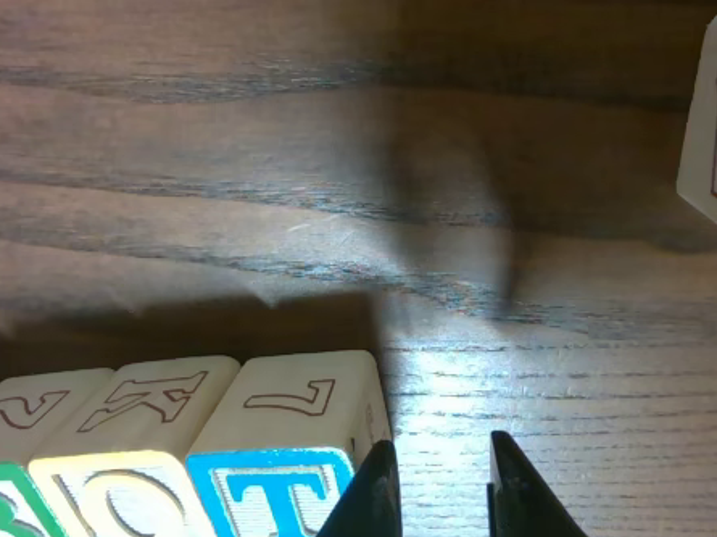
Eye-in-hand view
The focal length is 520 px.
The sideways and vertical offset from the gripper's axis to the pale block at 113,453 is 55 mm left and 6 mm up.
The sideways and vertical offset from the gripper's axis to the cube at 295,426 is 23 mm left and 10 mm up.
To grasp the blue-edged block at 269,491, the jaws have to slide left.
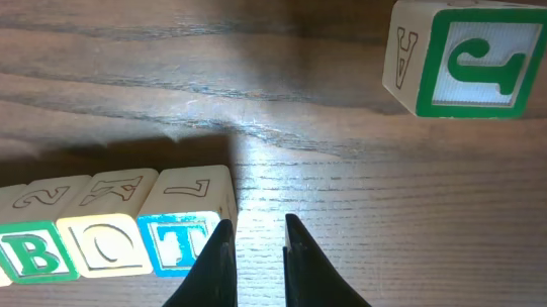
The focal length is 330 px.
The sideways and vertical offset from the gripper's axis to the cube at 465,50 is 57 mm right and 53 mm up.
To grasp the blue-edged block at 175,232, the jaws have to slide left.
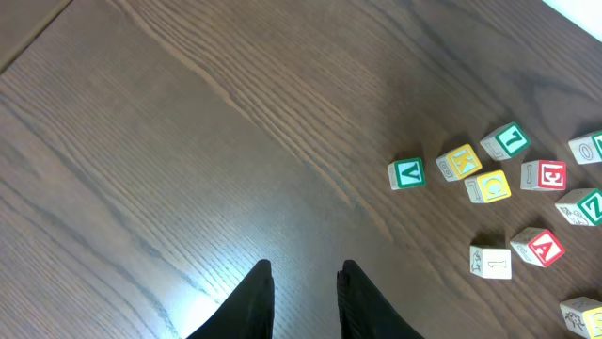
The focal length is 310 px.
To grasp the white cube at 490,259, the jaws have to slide right.
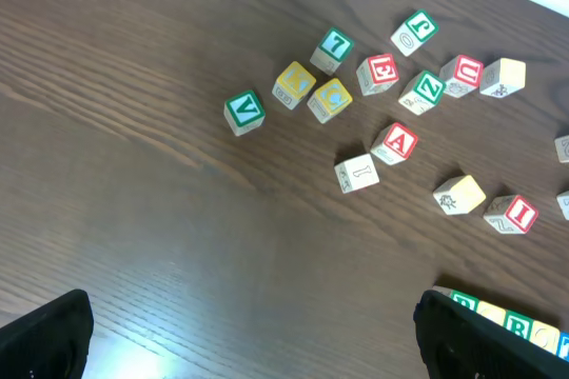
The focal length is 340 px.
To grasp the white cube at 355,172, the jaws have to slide right.
